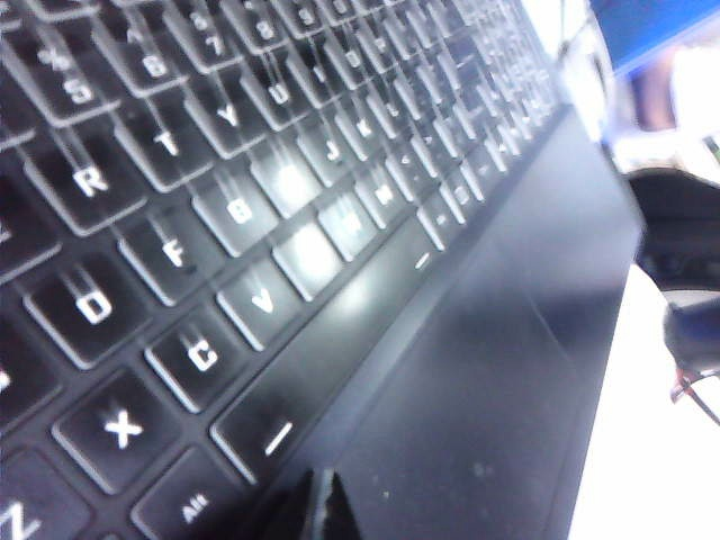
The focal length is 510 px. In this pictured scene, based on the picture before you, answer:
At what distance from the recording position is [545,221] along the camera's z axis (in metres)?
0.22

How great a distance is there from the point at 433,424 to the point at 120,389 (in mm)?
83

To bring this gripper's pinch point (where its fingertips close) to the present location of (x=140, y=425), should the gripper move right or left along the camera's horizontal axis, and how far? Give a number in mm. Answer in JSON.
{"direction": "left", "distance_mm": 29}

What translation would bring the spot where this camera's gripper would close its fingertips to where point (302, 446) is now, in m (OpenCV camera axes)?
(-0.005, -0.001, 0.013)

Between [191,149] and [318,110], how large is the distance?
4.2 centimetres

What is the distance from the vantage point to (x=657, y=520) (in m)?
0.34

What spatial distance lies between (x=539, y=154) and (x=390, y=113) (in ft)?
0.32

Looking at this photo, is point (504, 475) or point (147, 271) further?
point (504, 475)

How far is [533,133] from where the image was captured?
9.09 inches

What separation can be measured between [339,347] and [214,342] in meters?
0.03

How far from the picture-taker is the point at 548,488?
16.9 centimetres

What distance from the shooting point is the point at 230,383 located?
99 mm

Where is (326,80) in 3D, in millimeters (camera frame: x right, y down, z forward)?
(-12, -52, 141)

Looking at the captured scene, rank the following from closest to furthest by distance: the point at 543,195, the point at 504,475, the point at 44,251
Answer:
the point at 44,251 → the point at 504,475 → the point at 543,195

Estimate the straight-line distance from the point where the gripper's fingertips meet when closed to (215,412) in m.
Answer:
0.02

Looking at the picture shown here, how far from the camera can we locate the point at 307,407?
0.366 feet

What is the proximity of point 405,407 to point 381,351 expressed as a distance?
0.02 metres

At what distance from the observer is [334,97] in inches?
5.57

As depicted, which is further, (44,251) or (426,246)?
(426,246)

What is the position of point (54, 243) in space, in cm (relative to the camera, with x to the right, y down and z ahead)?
(-5.1, -0.4, 8.3)

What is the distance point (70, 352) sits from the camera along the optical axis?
81mm

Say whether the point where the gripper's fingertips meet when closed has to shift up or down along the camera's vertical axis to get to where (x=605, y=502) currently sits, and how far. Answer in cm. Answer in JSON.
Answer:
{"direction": "down", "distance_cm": 9.8}

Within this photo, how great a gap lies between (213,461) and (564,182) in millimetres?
206

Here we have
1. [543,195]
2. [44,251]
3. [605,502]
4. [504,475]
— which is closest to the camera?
[44,251]

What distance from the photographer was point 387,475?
122mm

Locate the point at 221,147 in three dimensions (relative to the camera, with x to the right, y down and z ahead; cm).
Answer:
(-3.2, -2.6, 11.0)

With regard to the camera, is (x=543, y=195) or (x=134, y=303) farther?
(x=543, y=195)
